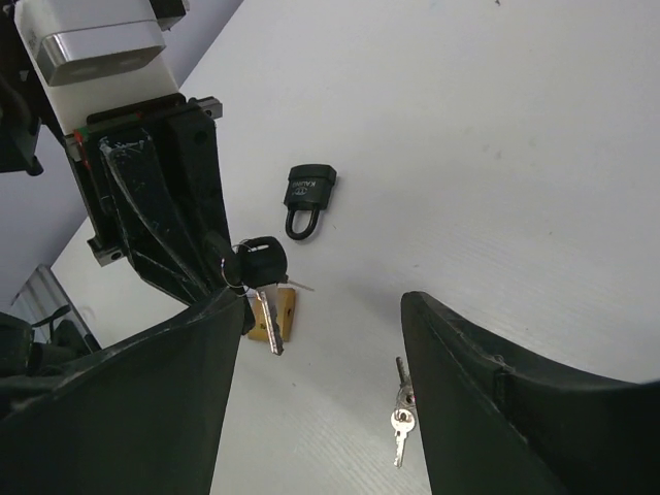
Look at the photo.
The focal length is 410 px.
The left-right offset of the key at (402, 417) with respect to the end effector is 2.5 inches to the right.
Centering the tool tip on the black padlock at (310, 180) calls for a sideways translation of 0.7 inches to the left.
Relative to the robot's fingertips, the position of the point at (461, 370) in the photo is lower.
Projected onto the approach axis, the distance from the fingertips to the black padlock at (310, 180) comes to 10.5 inches.
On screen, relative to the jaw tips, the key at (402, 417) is lower.
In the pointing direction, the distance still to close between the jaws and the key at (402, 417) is 0.9 inches.
